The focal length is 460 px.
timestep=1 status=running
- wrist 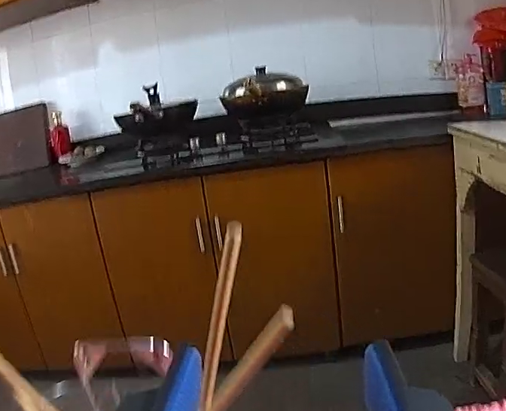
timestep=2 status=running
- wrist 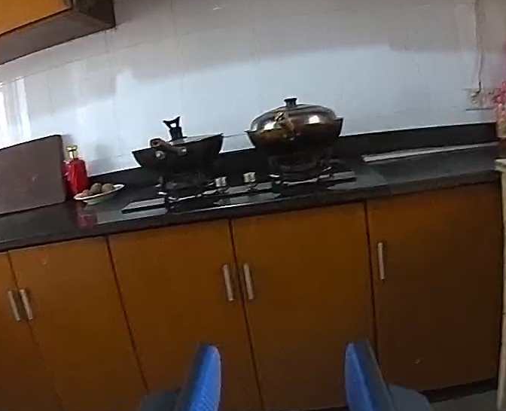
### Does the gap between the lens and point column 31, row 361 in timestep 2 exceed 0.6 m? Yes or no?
Yes.

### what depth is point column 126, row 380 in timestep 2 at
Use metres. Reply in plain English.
I'd say 1.41 m.

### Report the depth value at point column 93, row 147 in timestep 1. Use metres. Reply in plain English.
About 1.86 m.

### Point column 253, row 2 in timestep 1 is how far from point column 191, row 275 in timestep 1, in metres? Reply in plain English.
Approximately 1.11 m.

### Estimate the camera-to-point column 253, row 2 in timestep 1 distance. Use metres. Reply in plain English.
Somewhere near 1.77 m.

